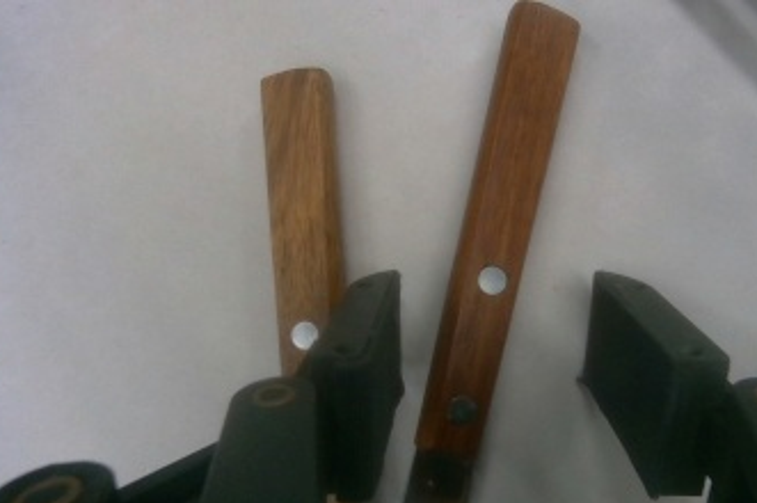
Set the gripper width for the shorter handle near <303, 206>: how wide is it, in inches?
0.6
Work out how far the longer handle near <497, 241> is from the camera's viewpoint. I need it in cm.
10.4
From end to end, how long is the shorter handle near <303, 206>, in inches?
2.3
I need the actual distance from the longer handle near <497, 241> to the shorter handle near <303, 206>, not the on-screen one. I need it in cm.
4.3
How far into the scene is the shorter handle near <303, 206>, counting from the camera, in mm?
108
